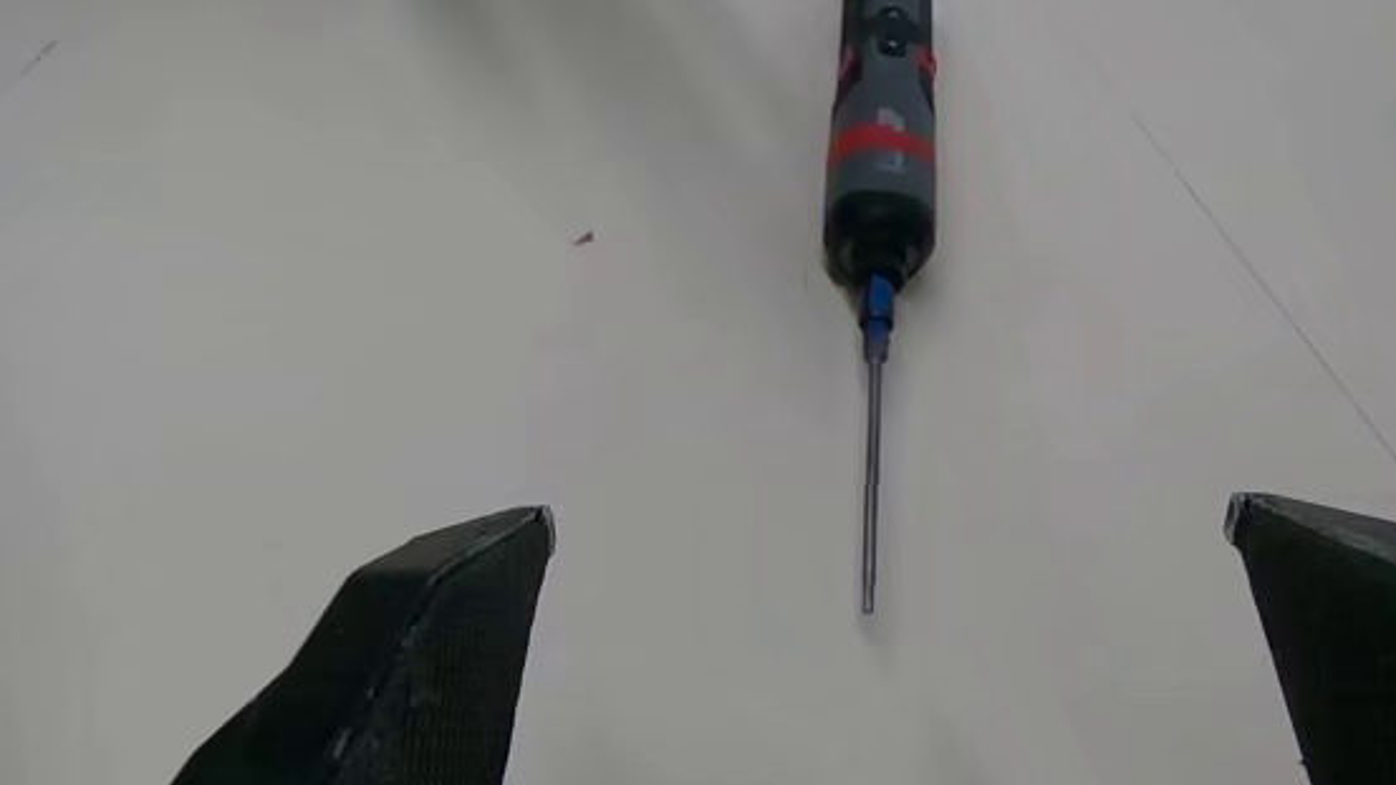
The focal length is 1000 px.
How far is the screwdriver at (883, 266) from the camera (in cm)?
28.1
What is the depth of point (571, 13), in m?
0.313
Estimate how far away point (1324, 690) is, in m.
0.084
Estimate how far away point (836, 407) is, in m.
0.265
